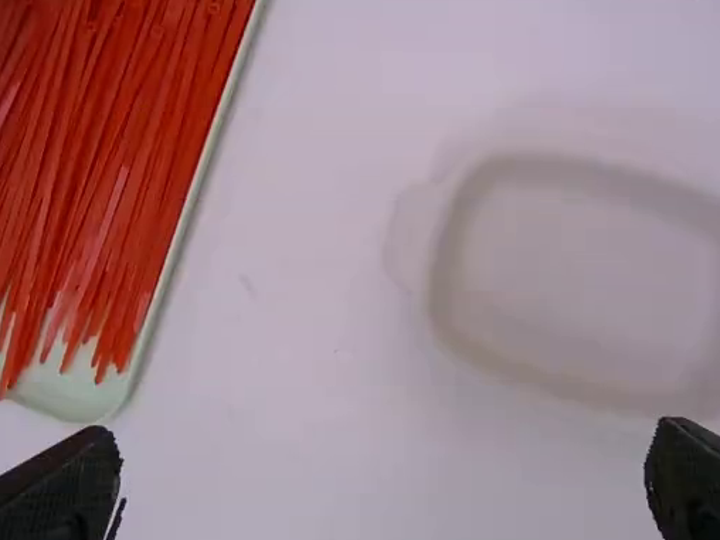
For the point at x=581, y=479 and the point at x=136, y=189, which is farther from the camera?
point at x=136, y=189
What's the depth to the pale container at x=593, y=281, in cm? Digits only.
33.5
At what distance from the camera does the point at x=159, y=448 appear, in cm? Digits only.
36.9
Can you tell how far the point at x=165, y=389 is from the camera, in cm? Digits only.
37.2
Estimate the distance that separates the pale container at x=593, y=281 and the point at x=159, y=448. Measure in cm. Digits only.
29.5
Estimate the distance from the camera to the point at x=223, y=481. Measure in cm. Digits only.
36.1
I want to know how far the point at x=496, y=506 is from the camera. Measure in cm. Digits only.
33.4
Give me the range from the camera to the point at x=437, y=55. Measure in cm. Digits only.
36.5
